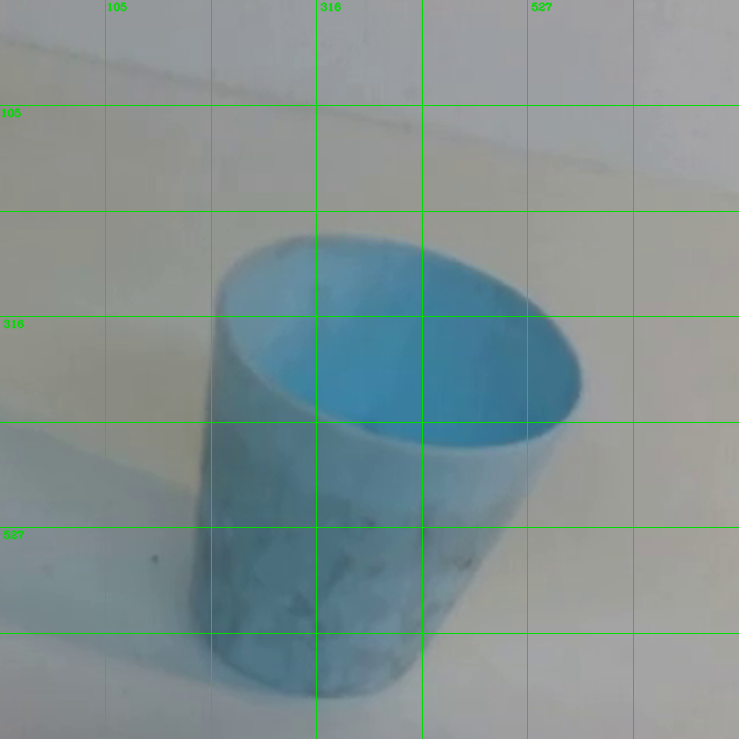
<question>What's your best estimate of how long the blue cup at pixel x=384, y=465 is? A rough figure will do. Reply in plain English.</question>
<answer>I'd guess 103 millimeters.</answer>
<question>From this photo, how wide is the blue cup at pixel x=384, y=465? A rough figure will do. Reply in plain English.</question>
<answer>It's about 68 millimeters across.</answer>
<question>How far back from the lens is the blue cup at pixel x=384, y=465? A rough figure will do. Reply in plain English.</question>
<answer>Somewhere near 260 millimeters.</answer>
